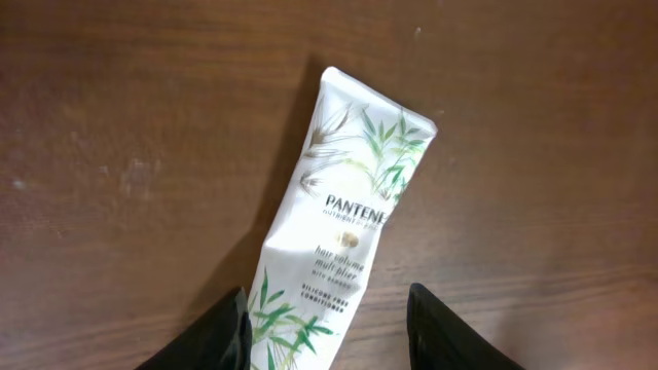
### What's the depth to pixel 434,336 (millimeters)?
71 millimeters.

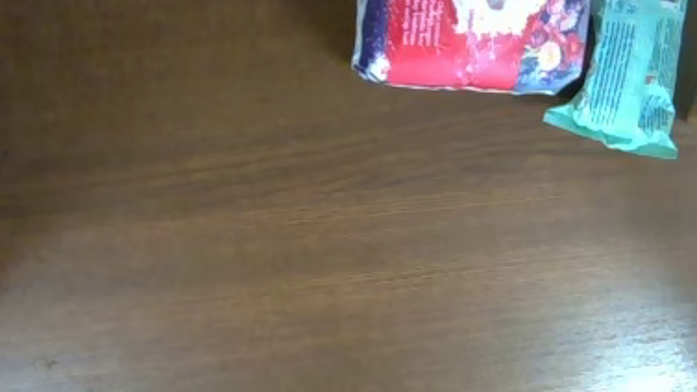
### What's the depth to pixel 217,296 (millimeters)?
396 millimeters.

